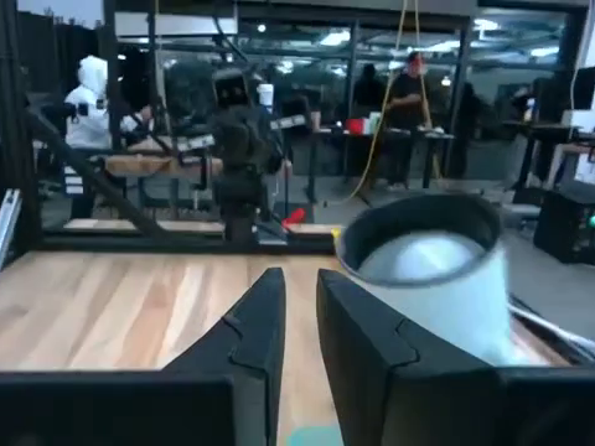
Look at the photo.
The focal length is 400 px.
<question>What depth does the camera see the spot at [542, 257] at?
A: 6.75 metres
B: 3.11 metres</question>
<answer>B: 3.11 metres</answer>
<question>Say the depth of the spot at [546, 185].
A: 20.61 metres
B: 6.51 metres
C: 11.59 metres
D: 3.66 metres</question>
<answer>D: 3.66 metres</answer>
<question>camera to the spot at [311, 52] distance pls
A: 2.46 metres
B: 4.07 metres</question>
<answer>B: 4.07 metres</answer>
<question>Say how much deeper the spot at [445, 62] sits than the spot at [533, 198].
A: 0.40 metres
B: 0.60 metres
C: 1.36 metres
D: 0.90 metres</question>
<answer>B: 0.60 metres</answer>
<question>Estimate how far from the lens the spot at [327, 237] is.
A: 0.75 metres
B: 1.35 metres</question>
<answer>A: 0.75 metres</answer>
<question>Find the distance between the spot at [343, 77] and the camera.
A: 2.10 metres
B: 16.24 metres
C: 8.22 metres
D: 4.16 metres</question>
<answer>D: 4.16 metres</answer>
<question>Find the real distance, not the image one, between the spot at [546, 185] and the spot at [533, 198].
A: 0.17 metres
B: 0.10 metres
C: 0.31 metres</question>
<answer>A: 0.17 metres</answer>
